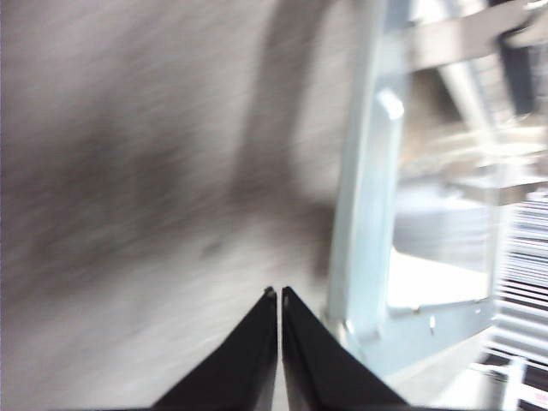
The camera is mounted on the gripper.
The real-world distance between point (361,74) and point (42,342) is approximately thirteen centimetres.
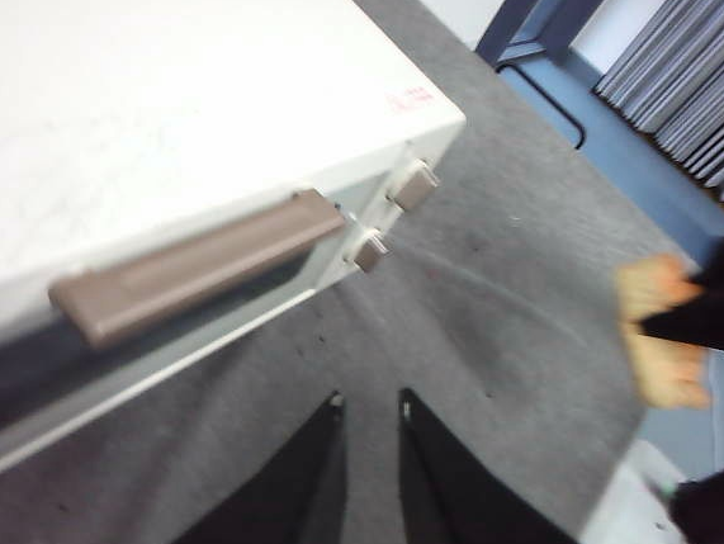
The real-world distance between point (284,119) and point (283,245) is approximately seven centimetres.
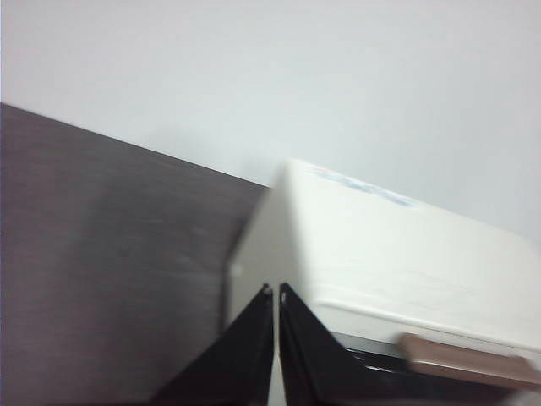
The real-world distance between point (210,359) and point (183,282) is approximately forty-three centimetres.
